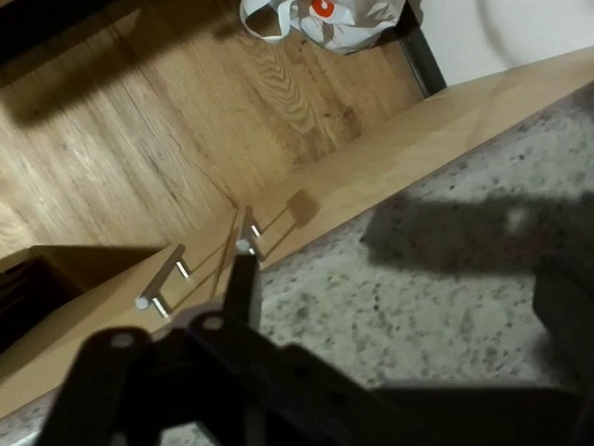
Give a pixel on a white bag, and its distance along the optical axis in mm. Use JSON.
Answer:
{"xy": [359, 12], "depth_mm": 771}

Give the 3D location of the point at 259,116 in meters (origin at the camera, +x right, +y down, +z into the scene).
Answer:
(-0.077, -0.221, 1.066)

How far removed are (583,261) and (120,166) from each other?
0.965m

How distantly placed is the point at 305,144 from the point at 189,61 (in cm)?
28.9

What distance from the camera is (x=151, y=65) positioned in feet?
3.394

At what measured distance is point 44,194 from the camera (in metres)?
1.055

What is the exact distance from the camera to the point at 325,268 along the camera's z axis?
0.238 m

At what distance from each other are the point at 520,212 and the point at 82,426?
21.5 cm

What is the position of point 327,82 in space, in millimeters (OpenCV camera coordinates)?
(64, -294, 1067)

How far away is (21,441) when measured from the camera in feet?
0.783

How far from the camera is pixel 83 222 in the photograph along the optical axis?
3.513 ft

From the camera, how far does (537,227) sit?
0.243m

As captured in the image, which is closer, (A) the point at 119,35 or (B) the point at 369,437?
(B) the point at 369,437

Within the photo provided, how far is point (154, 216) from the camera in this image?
1.082 meters

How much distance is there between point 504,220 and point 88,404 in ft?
0.675

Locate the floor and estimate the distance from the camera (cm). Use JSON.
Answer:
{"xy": [88, 179], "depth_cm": 105.8}

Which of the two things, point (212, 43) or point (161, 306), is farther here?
point (212, 43)

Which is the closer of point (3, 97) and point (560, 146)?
point (560, 146)

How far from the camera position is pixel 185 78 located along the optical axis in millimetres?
1043
